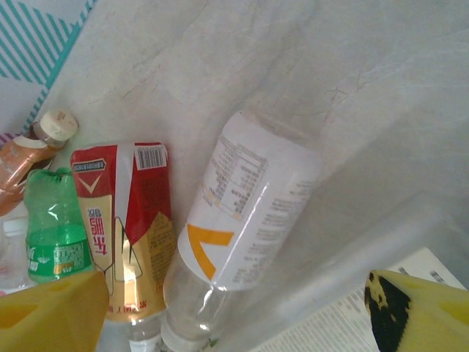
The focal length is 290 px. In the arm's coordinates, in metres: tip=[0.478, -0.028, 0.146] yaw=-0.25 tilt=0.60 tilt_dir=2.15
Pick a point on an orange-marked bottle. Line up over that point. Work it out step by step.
Orange-marked bottle: at (242, 213)
Going straight down, the gripper lands at: (315, 213)
Error right in the image ≈ -0.027 m
Error up in the image ≈ 0.010 m
Image right, in the arm's axes = (cos(yaw), sin(yaw)) = (cos(-0.25), sin(-0.25)) = (0.969, -0.247)
Image up, in the arm's axes = (-sin(yaw), cos(yaw)) = (0.247, 0.969)
Move = error right × image right + error up × image up = -0.027 × (0.969, -0.247) + 0.010 × (0.247, 0.969) = (-0.024, 0.016) m
Target = tip + move = (0.478, -0.028) + (-0.024, 0.016) = (0.454, -0.012) m
Distance to move = √((-0.024)² + 0.016²) = 0.029 m
Lined up before the move (within 0.02 m)? 0.029 ≥ 0.02, so no
